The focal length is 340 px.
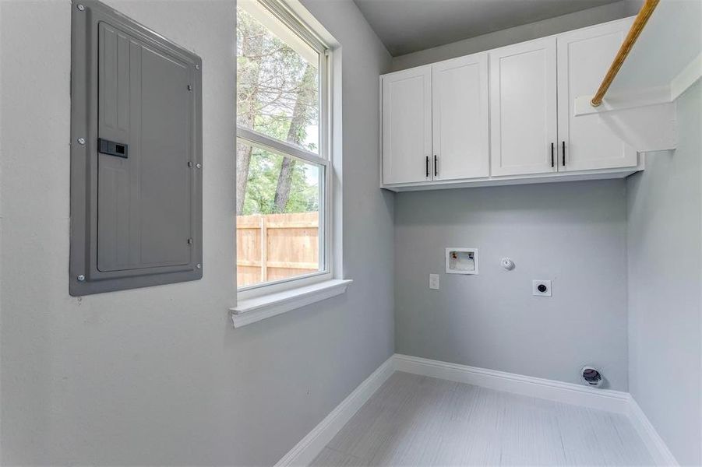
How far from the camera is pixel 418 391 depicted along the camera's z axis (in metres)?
2.49

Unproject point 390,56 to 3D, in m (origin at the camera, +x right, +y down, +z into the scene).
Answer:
(0.33, -1.48, 2.85)

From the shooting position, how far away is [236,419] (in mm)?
1310

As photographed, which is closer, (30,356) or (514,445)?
(30,356)

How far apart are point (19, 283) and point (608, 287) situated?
9.36 ft

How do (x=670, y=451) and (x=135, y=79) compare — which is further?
(x=670, y=451)

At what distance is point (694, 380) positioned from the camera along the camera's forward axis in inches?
53.2

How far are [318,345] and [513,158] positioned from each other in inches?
65.3

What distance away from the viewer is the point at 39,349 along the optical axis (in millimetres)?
774

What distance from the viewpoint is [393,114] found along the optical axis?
2547 millimetres

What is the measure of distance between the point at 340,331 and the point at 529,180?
1553 mm

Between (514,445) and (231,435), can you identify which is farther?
(514,445)

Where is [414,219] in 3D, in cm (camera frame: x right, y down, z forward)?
(53, -11, 281)

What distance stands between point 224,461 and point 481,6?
286 cm

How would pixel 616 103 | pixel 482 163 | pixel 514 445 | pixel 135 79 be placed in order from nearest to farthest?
pixel 135 79, pixel 616 103, pixel 514 445, pixel 482 163

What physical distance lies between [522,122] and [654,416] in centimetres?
177

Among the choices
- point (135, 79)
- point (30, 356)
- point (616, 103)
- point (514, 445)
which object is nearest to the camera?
point (30, 356)

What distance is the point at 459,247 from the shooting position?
105 inches

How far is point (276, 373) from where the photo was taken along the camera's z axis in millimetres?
1513

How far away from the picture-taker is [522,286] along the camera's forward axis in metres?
2.47

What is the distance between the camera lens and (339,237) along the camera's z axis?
6.82 feet

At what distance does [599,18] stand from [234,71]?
2433 mm

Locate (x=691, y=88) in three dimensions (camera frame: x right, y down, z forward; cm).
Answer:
(133, -57, 133)
